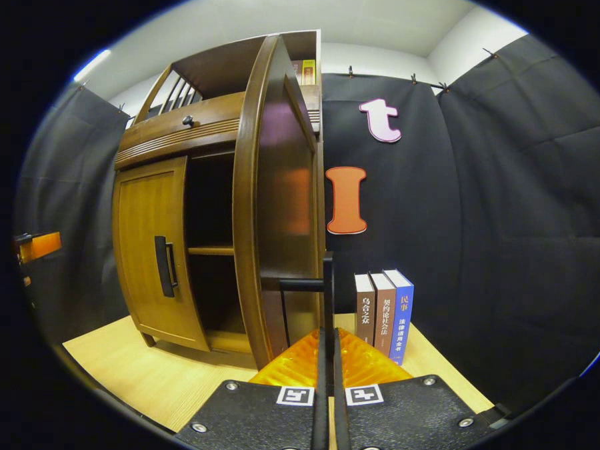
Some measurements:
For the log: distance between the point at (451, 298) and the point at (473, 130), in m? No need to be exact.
Roughly 0.95 meters.
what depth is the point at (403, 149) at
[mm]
The camera is 875 millimeters from the point at (403, 149).
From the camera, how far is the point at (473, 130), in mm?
I'd estimate 670 millimeters.
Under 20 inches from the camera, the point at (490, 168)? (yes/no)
No.
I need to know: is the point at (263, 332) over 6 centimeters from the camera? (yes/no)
Yes.
